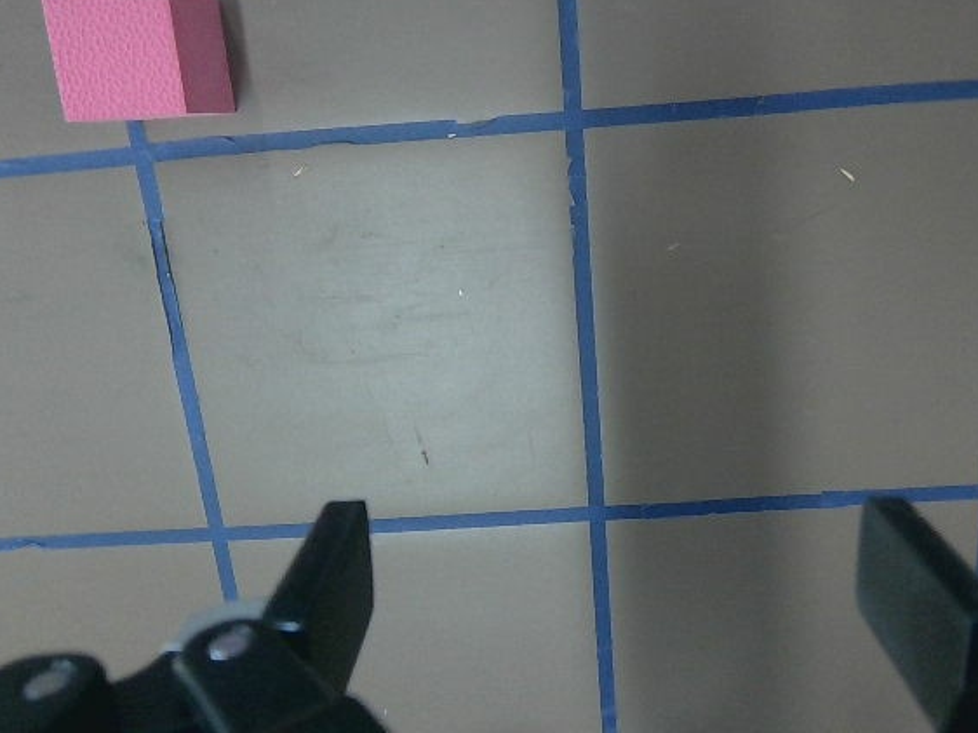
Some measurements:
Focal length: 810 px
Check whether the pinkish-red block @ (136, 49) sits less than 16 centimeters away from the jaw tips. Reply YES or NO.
NO

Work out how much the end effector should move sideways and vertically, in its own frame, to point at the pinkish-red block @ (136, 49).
20.8 centimeters to the left, 11.2 centimeters up

